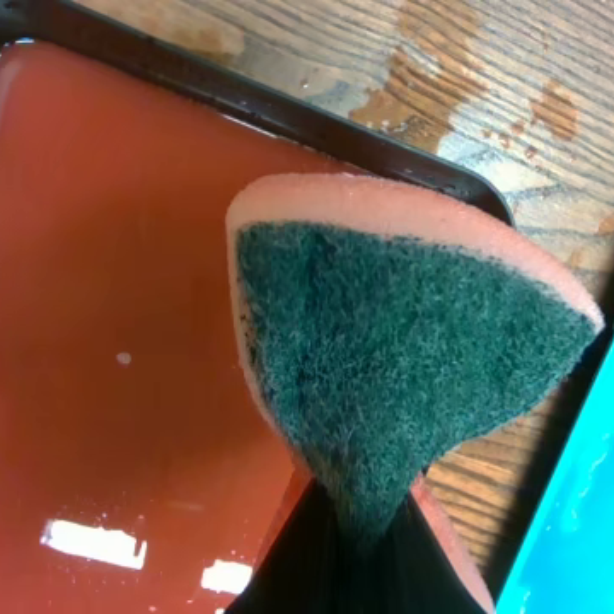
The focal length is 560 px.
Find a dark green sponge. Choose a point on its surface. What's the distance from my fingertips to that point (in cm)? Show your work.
Where the fingertips would meet: pixel (348, 504), depth ≈ 9.5 cm
Dark green sponge: pixel (415, 341), depth ≈ 7.5 cm
Ahead = object depth − fingertip depth = 7.5 − 9.5 = -2.0 cm
Right of the fingertips ≈ 0.9 cm
Down from the fingertips ≈ -2.9 cm
Distance = √(ahead² + right² + down²) = √((-2.0)² + 0.9² + (-2.9)²) = 3.6 cm
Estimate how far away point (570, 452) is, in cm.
23.5
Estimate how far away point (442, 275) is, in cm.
7.5
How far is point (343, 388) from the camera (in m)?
0.076
